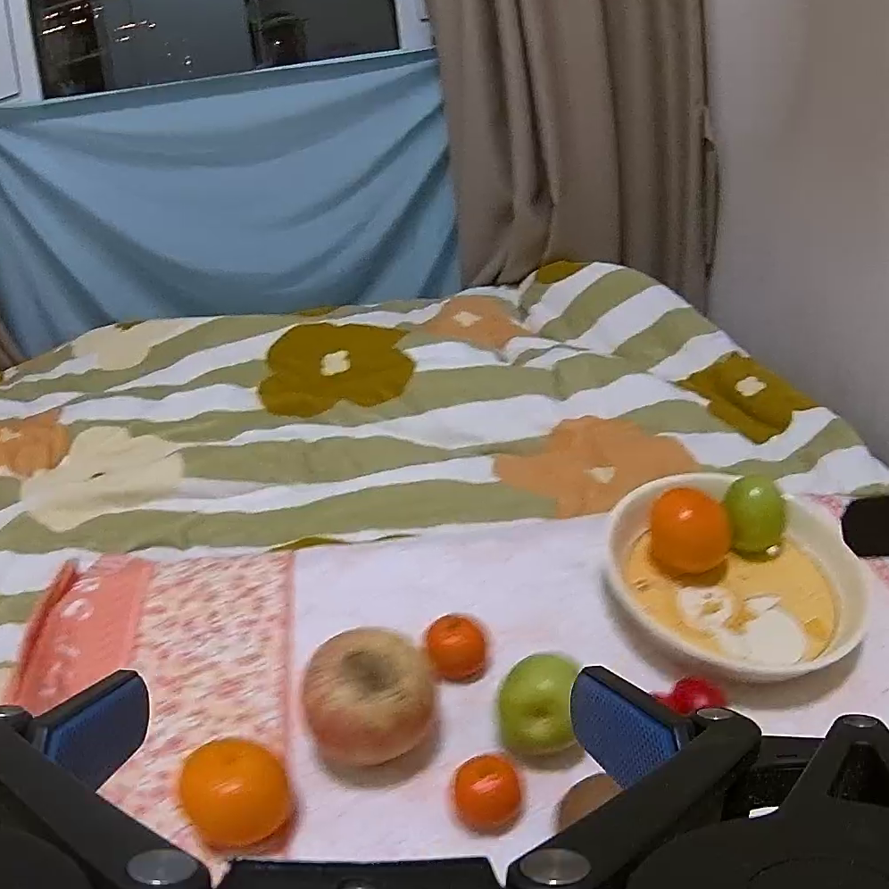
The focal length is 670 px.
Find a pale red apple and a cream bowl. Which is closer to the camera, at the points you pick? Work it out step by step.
Pale red apple: at (366, 693), depth ≈ 31.6 cm
Cream bowl: at (843, 611), depth ≈ 36.4 cm
Comparison: 31.6 < 36.4
Closer: pale red apple
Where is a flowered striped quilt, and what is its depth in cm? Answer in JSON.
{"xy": [280, 414], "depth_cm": 102.1}
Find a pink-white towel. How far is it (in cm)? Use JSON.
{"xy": [370, 583], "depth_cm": 46.1}
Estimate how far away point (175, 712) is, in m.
0.385
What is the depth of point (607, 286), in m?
1.169
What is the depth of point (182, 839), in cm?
31.4
